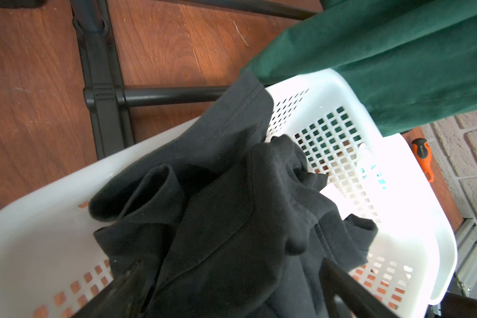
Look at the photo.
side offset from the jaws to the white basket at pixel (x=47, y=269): Left 11.1 centimetres
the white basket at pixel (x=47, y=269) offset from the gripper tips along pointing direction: 0.6 centimetres
